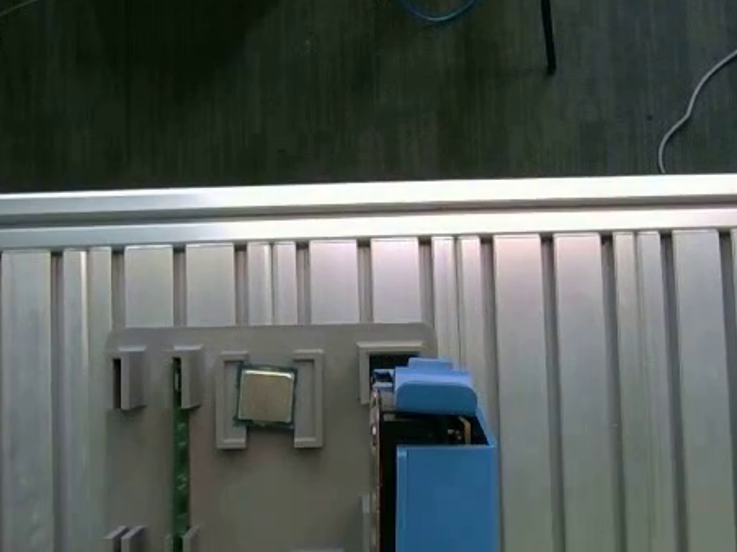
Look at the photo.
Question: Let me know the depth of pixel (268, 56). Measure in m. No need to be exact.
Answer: 1.30

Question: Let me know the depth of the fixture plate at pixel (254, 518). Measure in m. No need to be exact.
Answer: 0.39

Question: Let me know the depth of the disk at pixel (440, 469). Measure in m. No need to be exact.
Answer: 0.12

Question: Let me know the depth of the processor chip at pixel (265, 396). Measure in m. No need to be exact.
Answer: 0.39

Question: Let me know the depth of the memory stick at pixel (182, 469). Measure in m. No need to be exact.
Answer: 0.38

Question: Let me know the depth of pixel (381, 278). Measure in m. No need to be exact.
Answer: 0.42

